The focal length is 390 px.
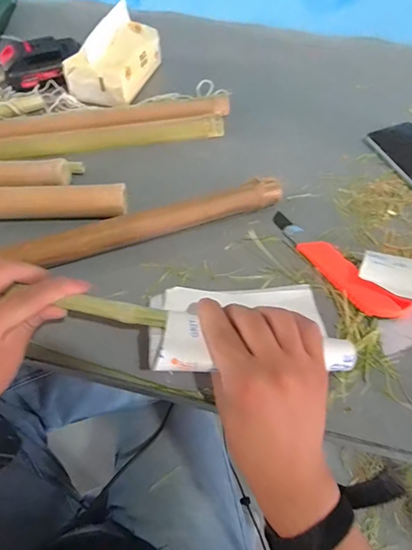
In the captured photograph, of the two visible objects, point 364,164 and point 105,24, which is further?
point 105,24

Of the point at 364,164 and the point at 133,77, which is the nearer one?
the point at 364,164

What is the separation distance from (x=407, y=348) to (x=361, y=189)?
0.20m

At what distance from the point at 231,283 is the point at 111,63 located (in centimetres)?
35.5

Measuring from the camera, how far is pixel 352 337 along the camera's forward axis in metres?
0.35

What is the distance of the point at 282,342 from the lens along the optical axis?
0.28m

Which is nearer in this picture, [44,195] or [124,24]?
[44,195]

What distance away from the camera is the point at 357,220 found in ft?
1.44

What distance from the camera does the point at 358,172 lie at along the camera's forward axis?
1.571 feet

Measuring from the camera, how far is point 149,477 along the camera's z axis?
50.4 cm

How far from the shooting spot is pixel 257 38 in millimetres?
659

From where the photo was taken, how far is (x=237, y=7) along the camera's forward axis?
1.08 m

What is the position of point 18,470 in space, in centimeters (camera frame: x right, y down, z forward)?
(-23.1, 24.0, 48.4)

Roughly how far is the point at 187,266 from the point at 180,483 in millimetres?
286

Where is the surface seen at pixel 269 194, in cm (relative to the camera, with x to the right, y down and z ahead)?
(6.9, -8.8, 42.7)

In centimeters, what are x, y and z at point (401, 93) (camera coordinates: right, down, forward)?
(27.9, -25.8, 55.5)

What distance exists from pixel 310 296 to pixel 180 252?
0.458ft

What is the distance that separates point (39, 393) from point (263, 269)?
1.096 feet

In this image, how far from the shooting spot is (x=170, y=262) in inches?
15.90

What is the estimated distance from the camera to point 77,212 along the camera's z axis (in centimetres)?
42.5

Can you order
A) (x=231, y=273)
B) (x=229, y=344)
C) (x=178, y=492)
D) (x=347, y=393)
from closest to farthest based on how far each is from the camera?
(x=229, y=344), (x=347, y=393), (x=231, y=273), (x=178, y=492)

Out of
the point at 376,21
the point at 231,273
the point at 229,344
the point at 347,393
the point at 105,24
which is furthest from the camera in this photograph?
the point at 376,21
